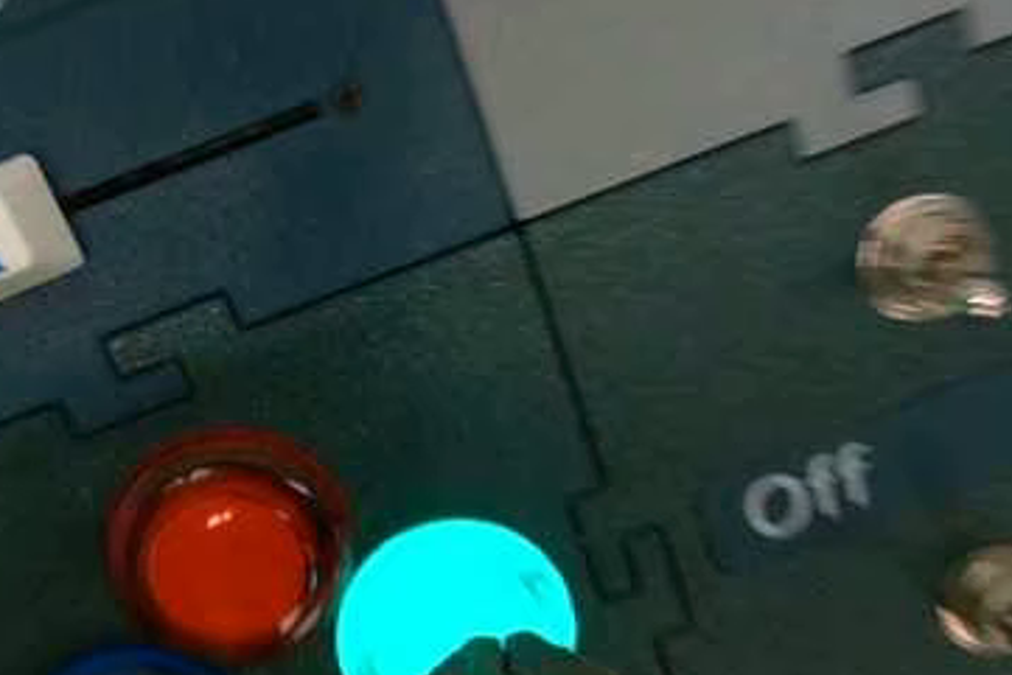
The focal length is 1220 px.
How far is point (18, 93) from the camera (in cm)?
14.1
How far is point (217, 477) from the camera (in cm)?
15.3
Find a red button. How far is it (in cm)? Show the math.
Position in the image: (225, 527)
Edges: (116, 504), (334, 577)
Size in pixels = sqrt((334 - 116)^2 + (577 - 504)^2) = 230 px
Physical size ≈ 2.9 cm
Distance = focal length * physical size / size in pixels = 1220 * 2.9 / 230 = 15.4 cm
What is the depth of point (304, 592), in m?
0.156
